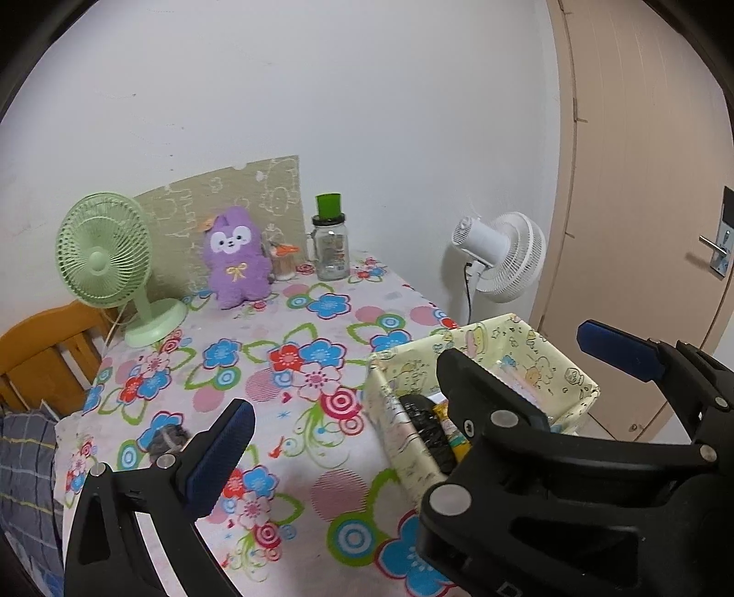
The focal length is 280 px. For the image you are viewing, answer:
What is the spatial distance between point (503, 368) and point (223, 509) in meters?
0.38

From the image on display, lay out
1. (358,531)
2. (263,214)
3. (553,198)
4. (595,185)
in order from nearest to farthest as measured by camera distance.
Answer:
(358,531) → (263,214) → (595,185) → (553,198)

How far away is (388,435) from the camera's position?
0.794 feet

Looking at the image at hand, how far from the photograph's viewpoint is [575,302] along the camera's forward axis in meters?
1.01

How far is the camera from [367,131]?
2.005 ft

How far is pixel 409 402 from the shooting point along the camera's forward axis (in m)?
0.28

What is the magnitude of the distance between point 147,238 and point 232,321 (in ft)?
0.78

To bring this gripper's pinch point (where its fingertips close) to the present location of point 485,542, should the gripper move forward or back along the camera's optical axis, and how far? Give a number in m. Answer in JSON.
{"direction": "back", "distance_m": 0.098}

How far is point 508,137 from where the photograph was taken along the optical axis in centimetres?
76.4

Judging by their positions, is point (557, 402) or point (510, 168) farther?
point (510, 168)

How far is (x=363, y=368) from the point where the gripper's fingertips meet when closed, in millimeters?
271

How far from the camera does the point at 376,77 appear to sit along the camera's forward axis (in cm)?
53.0

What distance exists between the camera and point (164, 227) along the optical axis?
0.52m

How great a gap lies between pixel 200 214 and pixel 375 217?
46.7cm

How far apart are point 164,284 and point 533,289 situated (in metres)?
1.48

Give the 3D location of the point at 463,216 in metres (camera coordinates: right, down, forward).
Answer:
(0.316, -0.353, 0.871)

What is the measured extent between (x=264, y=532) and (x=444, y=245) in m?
0.91

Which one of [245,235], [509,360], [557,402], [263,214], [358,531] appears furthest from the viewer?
[263,214]

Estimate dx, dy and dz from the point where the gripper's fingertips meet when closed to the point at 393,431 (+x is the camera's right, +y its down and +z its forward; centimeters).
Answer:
(2.0, 5.7, 9.0)

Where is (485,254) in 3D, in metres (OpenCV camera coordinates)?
(0.335, -0.192, 0.754)

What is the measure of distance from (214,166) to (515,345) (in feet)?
2.26

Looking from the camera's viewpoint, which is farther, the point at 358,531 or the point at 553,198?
the point at 553,198

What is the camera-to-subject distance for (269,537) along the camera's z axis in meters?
0.20

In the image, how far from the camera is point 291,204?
2.096 feet

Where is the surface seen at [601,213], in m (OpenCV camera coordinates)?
(0.904, -0.417, 0.764)

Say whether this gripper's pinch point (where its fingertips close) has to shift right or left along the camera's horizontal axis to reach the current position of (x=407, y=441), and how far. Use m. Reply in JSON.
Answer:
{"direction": "right", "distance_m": 0.028}
